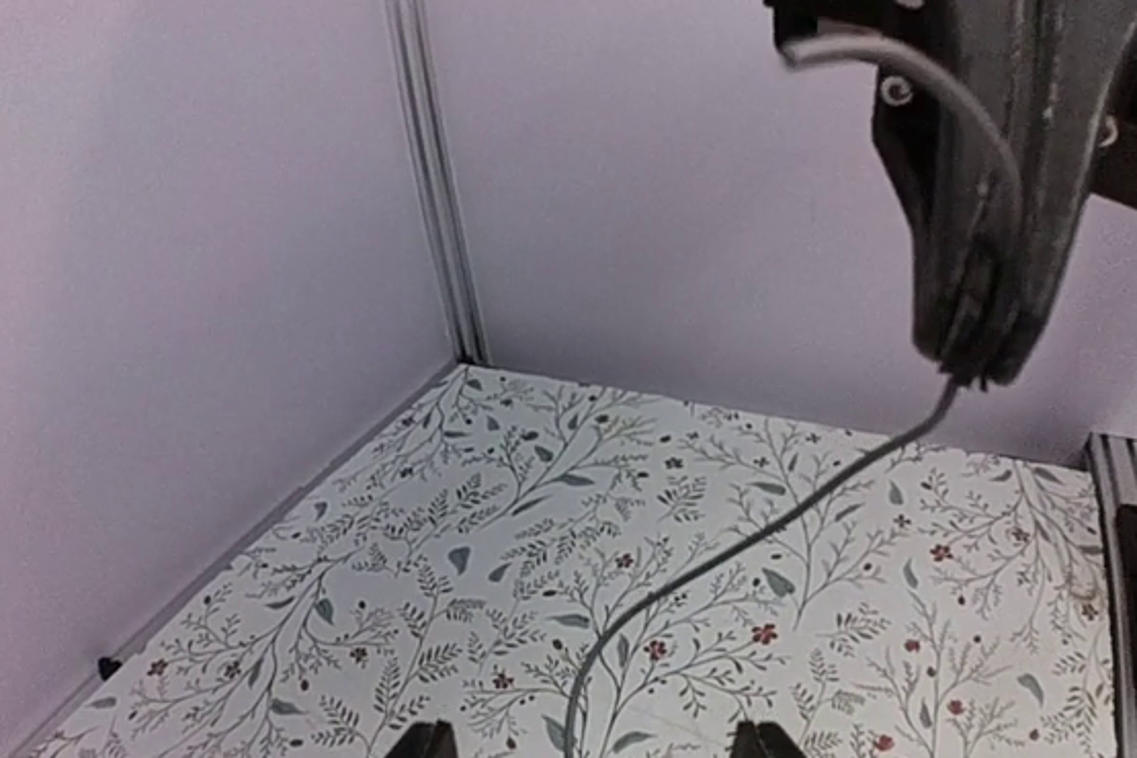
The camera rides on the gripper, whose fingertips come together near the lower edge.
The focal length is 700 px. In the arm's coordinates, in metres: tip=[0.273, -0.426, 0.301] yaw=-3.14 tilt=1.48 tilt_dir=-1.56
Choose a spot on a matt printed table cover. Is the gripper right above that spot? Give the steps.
Matt printed table cover: at (918, 629)
Where the gripper would land: below the image
Offset right in the image ≈ 0.200 m
Offset up in the image ≈ 0.238 m
Image right, in the arm's axes = (cos(yaw), sin(yaw)) = (cos(-3.14), sin(-3.14)) = (-1.000, -0.002)
Image up, in the arm's axes = (-sin(yaw), cos(yaw)) = (0.002, -1.000)
Move = offset right * image right + offset up * image up = 0.200 * (-1.000, -0.002) + 0.238 * (0.002, -1.000) = (-0.200, -0.238) m
Goal = tip + move = (0.273, -0.426) + (-0.200, -0.238) = (0.073, -0.664) m
Length of the move = sqrt((-0.200)^2 + (-0.238)^2) = 0.311 m
Lined up (within 0.02 m)? 0.311 >= 0.02, so no
